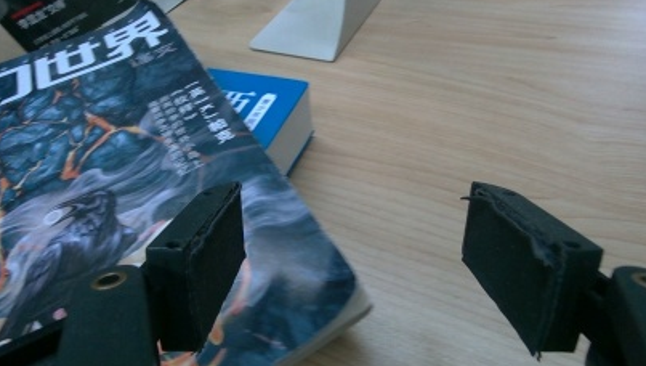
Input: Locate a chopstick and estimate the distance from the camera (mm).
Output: I can't tell, because I don't see any chopstick.
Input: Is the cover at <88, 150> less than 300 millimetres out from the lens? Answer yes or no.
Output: Yes.
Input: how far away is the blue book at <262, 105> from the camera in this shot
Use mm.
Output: 182 millimetres.
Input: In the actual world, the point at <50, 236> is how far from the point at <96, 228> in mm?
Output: Best guess: 18 millimetres.
